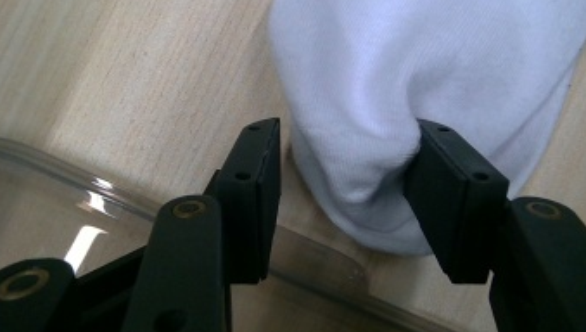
1. I'm trying to figure out how much farther back the point at 439,102 is than the point at 258,168. Any idea? Use inches.
0.8
2. Is it the point at 370,298 or the point at 576,274 that's closer to the camera?
point at 576,274
3. What's the camera depth reading for the point at 293,287? Use inches.
4.4
4. Order the point at 453,270 and the point at 324,213 by distance to the camera: which is closest?
point at 453,270
5. For the log: distance between the point at 370,298 and the point at 293,287? Use inches.
0.9
